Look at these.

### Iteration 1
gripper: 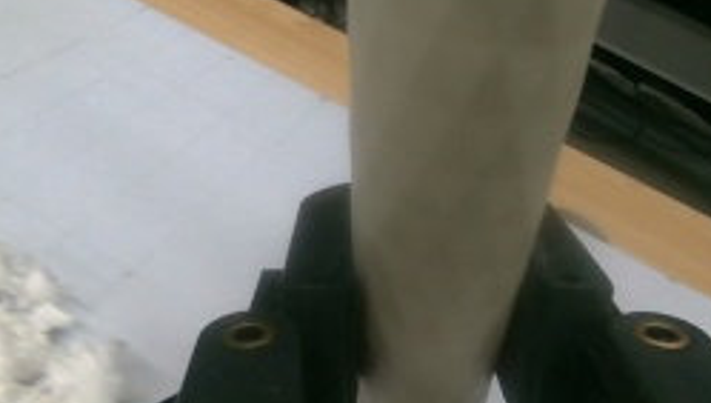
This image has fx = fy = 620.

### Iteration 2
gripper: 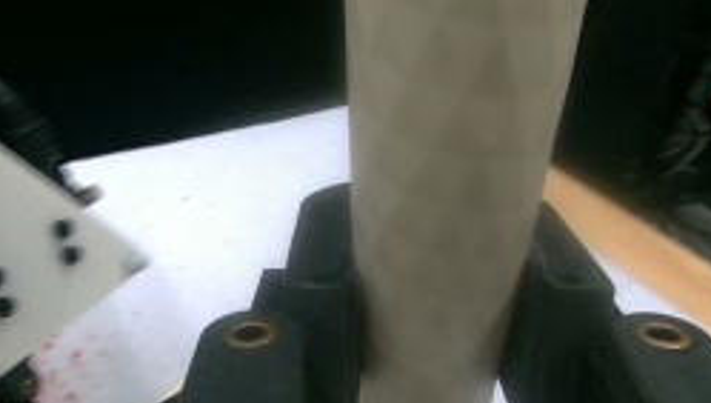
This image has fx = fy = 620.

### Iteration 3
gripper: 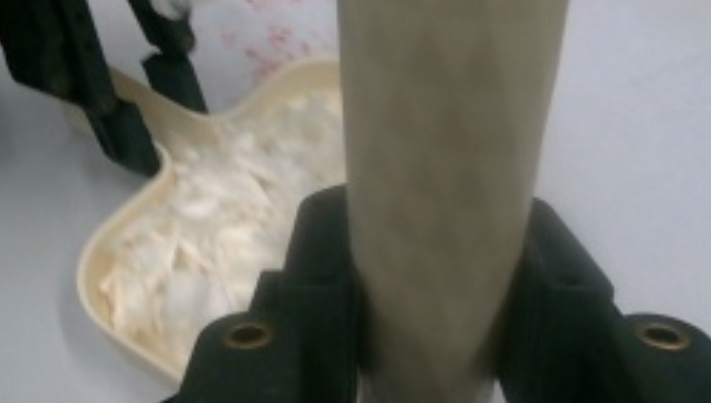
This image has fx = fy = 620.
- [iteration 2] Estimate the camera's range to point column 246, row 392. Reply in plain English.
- Point column 246, row 392 has a depth from the camera of 2.5 inches.

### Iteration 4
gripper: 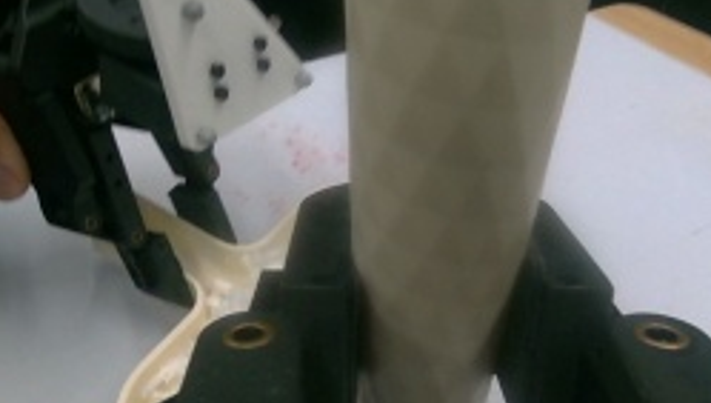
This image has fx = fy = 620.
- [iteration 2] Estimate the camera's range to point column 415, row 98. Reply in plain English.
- The distance between the camera and point column 415, row 98 comes out to 2.4 inches.
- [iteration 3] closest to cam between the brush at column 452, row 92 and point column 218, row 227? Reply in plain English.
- In the depth comparison of the brush at column 452, row 92 and point column 218, row 227, the closer one is the brush at column 452, row 92.

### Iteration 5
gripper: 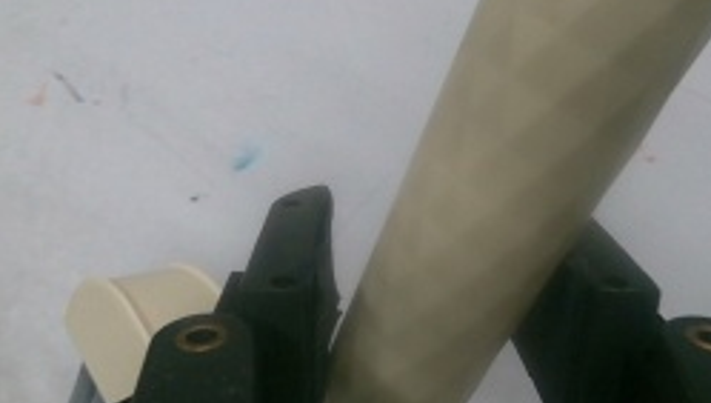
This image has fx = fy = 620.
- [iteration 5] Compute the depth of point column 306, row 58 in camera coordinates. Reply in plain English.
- The z-distance from the camera to point column 306, row 58 is 9.7 inches.
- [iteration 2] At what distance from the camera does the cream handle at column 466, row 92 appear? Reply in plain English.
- From where the picture was taken, the cream handle at column 466, row 92 is about 2.4 inches away.
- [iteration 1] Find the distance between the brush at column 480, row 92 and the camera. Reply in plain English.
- From the lens, the brush at column 480, row 92 is about 2.3 inches away.
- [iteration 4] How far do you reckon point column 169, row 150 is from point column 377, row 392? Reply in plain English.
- The Euclidean distance from point column 169, row 150 to point column 377, row 392 measures 7.7 inches.
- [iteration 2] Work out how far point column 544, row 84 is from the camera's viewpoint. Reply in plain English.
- Point column 544, row 84 appears at a camera distance of 2.4 inches.
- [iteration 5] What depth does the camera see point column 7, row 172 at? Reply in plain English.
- Point column 7, row 172 appears at a camera distance of 9.3 inches.
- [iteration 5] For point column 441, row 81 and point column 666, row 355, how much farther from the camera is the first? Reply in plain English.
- Depth-wise, point column 441, row 81 exceeds point column 666, row 355 by 6.6 inches.
